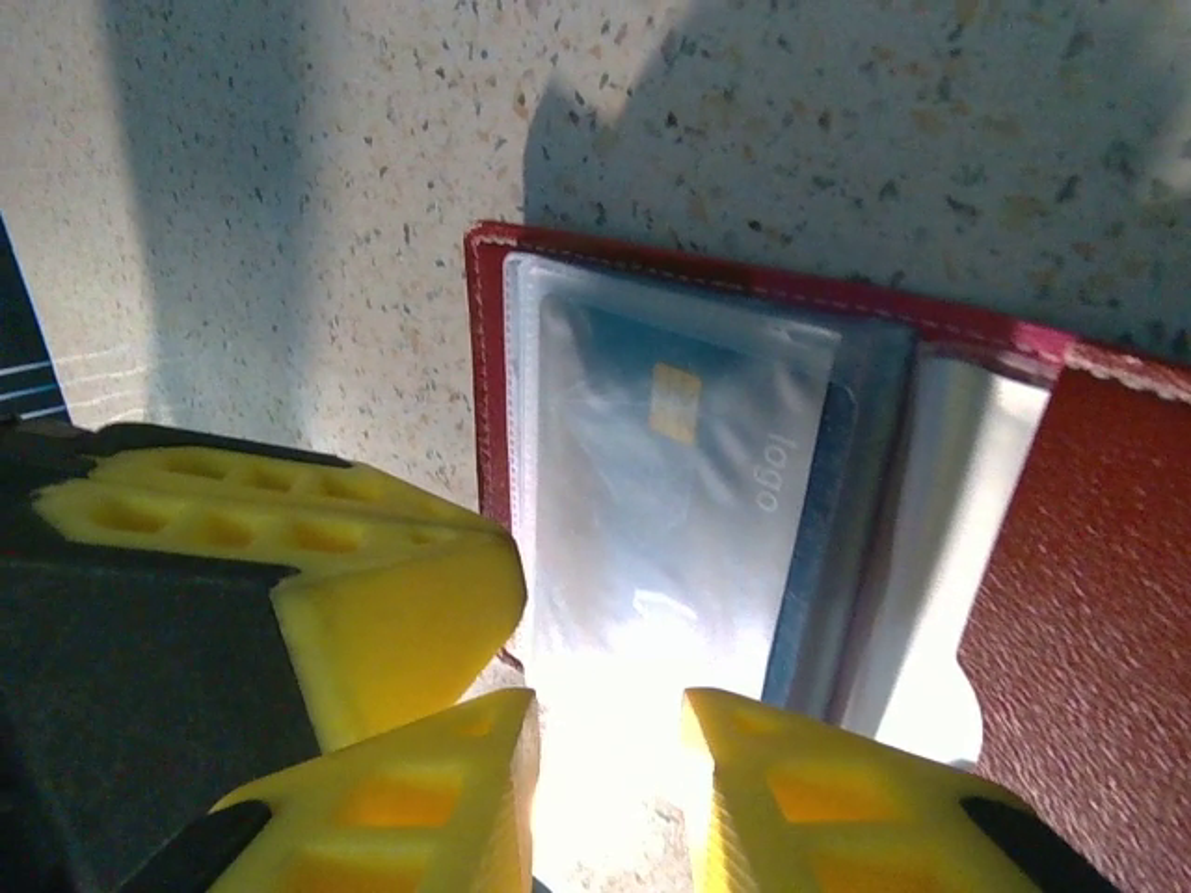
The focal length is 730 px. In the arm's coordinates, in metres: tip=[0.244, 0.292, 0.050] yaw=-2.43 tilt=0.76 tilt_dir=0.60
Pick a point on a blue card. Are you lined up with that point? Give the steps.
Blue card: at (689, 486)
Going straight down, the gripper lands at: (733, 628)
Gap right in the image ≈ -0.009 m
Gap up in the image ≈ 0.022 m
Image right, in the arm's axes = (cos(yaw), sin(yaw)) = (cos(-2.43), sin(-2.43)) = (-0.757, -0.653)
Image up, in the arm's axes = (-sin(yaw), cos(yaw)) = (0.653, -0.757)
Move = gap right * image right + gap up * image up = -0.009 * (-0.757, -0.653) + 0.022 * (0.653, -0.757) = (0.021, -0.011) m
Goal = tip + move = (0.244, 0.292) + (0.021, -0.011) = (0.265, 0.281) m
Length of the move = sqrt(0.021^2 + (-0.011)^2) = 0.024 m
Lined up (within 0.02 m)? 0.024 >= 0.02, so no
